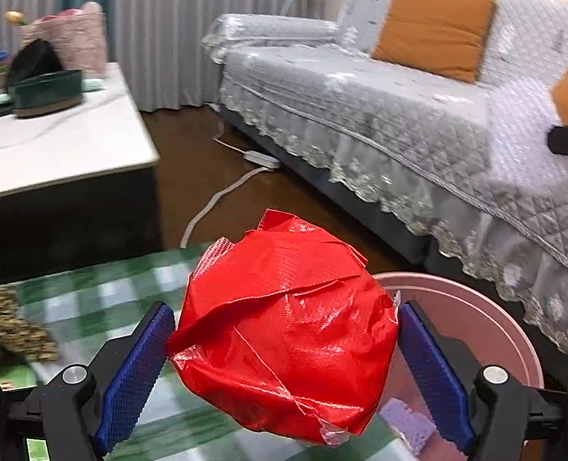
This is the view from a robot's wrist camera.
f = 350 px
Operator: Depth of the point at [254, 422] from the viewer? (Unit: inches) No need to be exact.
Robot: 4 in
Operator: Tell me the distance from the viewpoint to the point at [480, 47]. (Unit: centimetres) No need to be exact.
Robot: 100 cm
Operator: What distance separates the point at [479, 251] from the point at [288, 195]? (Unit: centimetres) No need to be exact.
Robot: 68 cm
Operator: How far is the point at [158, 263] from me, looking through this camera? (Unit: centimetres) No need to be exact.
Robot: 33 cm
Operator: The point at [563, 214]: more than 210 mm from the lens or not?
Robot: Yes
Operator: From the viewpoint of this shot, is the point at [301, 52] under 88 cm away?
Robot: No
